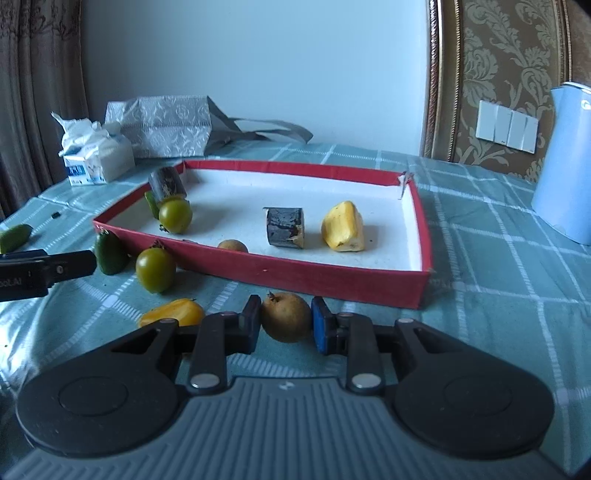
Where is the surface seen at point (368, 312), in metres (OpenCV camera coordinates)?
(0.058, 0.054, 0.183)

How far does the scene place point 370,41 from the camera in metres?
0.528

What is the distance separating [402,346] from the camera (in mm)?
74

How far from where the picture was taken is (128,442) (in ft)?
0.109

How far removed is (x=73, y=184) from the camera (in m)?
0.445

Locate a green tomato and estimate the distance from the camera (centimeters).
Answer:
(176, 216), 25.8 centimeters

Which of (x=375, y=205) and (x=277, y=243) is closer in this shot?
(x=277, y=243)

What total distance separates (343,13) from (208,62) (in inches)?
16.29

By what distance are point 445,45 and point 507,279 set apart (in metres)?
0.511

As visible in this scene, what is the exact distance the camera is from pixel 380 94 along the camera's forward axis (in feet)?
1.951

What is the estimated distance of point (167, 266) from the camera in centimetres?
19.6

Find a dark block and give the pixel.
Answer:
[168, 185]

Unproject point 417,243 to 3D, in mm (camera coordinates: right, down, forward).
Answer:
(114, 8, 219)

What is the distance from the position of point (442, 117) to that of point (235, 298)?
57.3cm

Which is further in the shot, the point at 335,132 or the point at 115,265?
the point at 335,132

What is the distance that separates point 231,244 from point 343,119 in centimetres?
57.8

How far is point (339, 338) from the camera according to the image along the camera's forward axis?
9.0 centimetres

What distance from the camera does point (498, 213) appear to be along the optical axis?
29.8cm

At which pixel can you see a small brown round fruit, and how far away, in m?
(286, 318), 0.120 m

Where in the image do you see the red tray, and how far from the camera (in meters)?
(296, 274), 0.187 meters

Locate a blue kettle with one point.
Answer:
[565,163]

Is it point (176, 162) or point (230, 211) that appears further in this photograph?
point (176, 162)
